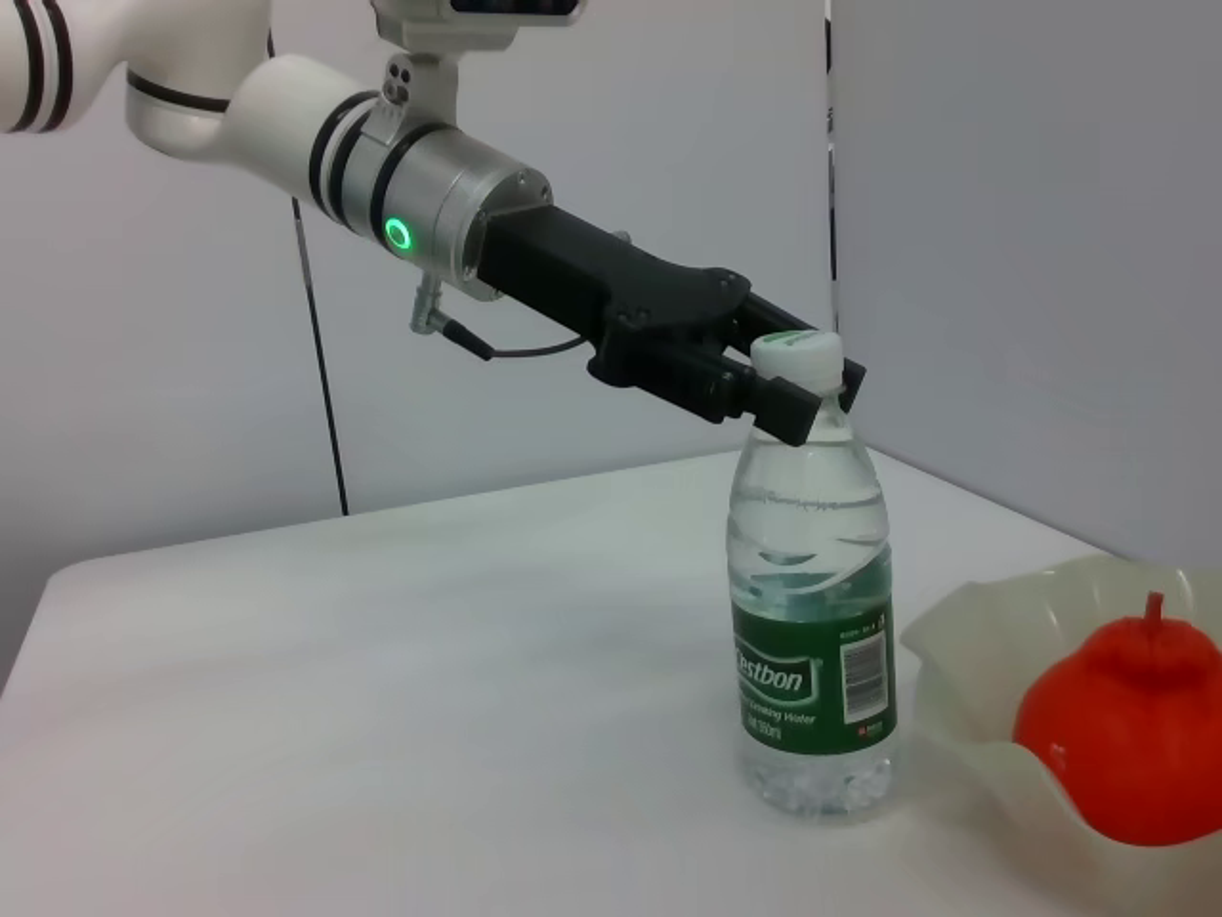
Input: If you covered the right half of this photo with your hand, would most of the cap at (808, 358) still be visible?
Output: No
Input: Would tapping the bottle at (808, 553) from the left move it closer to the middle of the image?
Output: No
Input: With image rows numbered from the top starting at zero, is the row number of the cap at (808, 358) smaller than that of the bottle at (808, 553)?
Output: Yes
